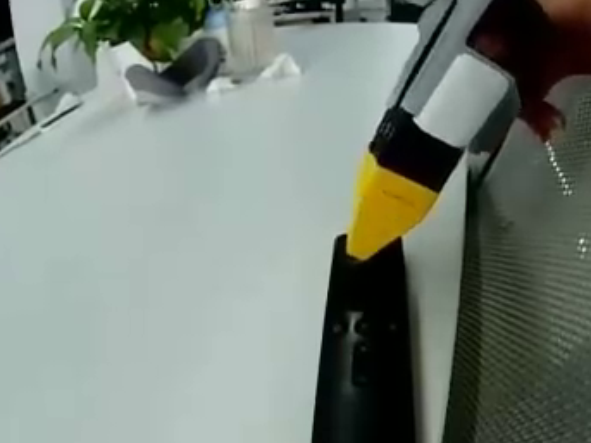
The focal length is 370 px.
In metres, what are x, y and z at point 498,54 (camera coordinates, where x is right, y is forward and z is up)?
(0.060, 0.095, 0.057)

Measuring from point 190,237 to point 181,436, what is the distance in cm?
13.8

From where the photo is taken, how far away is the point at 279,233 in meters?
0.228

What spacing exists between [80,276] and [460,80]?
25.8 cm

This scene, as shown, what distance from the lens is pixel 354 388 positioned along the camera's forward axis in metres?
0.120

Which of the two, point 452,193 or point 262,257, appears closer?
point 262,257

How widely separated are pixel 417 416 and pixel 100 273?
0.716 ft

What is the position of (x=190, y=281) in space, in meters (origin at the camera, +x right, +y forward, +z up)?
(-0.062, 0.206, -0.033)

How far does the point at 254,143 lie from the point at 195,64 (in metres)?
0.358

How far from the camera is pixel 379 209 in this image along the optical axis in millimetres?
134

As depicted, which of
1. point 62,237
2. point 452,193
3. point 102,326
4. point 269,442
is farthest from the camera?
point 62,237

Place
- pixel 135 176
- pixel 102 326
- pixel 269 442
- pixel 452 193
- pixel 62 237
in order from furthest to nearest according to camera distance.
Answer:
pixel 135 176, pixel 62 237, pixel 452 193, pixel 102 326, pixel 269 442

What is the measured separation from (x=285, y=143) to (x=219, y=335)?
21.3 centimetres

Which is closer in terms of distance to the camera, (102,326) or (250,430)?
(250,430)

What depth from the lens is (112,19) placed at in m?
0.503

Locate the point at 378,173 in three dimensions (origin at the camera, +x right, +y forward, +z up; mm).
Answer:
(29, 126, 17)

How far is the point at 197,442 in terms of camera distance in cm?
12.7

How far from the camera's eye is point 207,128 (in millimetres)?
414

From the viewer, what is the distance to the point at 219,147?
359 mm

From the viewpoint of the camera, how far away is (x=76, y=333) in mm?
187

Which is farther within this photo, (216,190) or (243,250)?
(216,190)

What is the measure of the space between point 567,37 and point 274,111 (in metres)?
0.354

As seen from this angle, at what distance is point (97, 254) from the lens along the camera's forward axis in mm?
248
